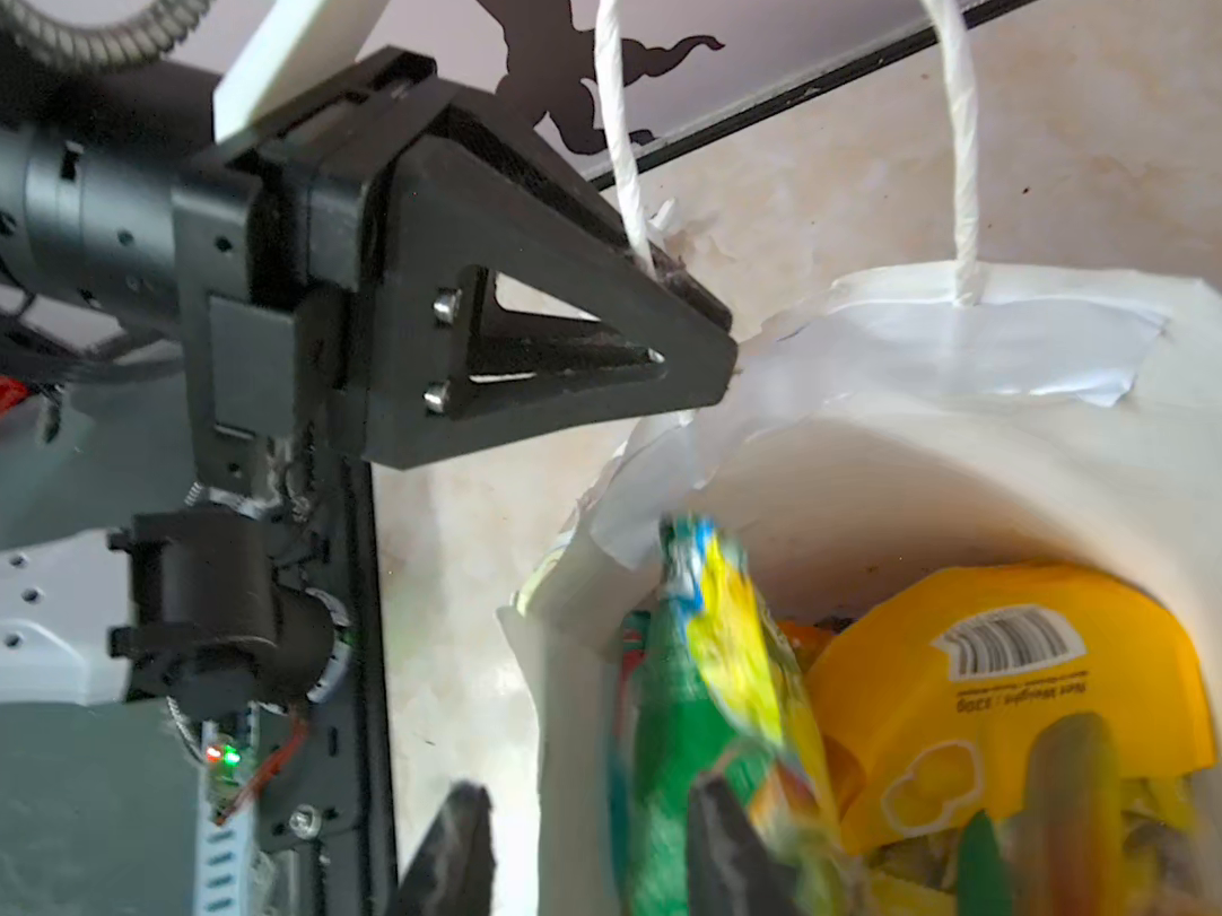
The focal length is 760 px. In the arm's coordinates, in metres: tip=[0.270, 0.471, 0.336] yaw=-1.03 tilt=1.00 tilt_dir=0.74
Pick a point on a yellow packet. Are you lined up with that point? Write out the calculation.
Yellow packet: at (880, 701)
Spot straight below the gripper: (785, 846)
Offset right in the picture ≈ 0.045 m
Offset up in the picture ≈ 0.037 m
Picture right, in the arm's axes = (cos(yaw), sin(yaw)) = (cos(-1.03), sin(-1.03)) = (0.515, -0.857)
Picture up, in the arm's axes = (-sin(yaw), cos(yaw)) = (0.857, 0.515)
Move = offset right × picture right + offset up × picture up = 0.045 × (0.515, -0.857) + 0.037 × (0.857, 0.515) = (0.055, -0.020) m
Goal = tip + move = (0.270, 0.471) + (0.055, -0.020) = (0.325, 0.451) m
Length of the move = √(0.055² + (-0.020)²) = 0.059 m
Lined up (within 0.02 m)? 0.059 ≥ 0.02, so no
